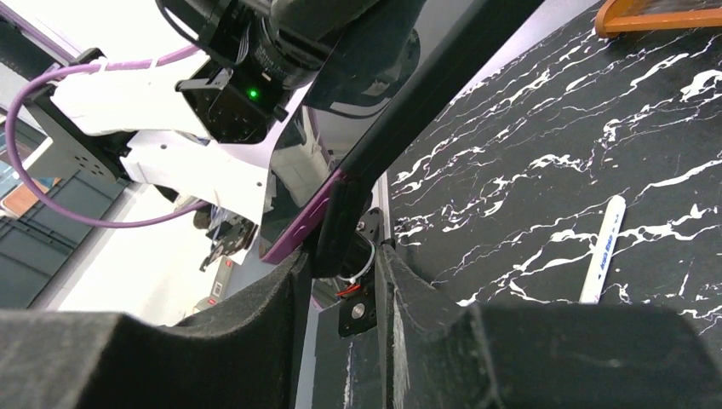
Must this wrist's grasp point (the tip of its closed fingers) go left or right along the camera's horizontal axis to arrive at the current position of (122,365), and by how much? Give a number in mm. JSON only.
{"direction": "left", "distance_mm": 17}

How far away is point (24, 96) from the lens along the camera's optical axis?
13.74 inches

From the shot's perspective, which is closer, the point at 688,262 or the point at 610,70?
the point at 688,262

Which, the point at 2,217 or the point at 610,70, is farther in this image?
the point at 2,217

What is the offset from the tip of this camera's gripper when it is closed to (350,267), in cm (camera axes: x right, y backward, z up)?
(-0.7, -32.2, -5.8)

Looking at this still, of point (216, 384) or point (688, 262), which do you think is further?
point (688, 262)

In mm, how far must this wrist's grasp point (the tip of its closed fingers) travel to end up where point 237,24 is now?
181

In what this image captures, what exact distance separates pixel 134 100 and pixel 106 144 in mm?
117

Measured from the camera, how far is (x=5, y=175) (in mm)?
1990

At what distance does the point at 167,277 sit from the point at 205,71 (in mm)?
1947

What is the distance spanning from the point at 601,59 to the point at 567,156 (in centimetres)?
15.7

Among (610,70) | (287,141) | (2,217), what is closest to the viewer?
(287,141)

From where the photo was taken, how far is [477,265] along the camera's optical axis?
0.38 meters

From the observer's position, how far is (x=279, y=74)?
248 mm

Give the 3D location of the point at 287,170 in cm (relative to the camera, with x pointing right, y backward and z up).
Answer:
(-2.8, -14.1, 1.4)

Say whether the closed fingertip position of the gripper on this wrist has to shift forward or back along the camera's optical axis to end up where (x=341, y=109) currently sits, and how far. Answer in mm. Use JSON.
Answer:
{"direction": "back", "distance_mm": 33}

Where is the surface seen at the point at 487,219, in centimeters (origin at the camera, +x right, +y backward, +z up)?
(14.1, -41.2, -1.2)

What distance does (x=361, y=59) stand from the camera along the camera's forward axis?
0.12 m

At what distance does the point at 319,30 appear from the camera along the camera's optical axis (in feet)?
0.46

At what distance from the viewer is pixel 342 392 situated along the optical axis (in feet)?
1.30

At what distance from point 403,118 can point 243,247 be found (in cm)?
78.9

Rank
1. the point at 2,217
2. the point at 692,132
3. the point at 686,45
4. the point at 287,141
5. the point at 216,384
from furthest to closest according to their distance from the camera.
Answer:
the point at 2,217 → the point at 686,45 → the point at 692,132 → the point at 287,141 → the point at 216,384

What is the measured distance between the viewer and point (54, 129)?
1.241ft

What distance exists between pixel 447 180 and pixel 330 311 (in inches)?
9.34

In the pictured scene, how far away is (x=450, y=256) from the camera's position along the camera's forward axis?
1.358 feet

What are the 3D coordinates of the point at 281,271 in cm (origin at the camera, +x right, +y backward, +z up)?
(-2.4, -11.0, -1.9)

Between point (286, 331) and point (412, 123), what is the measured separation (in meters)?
0.07
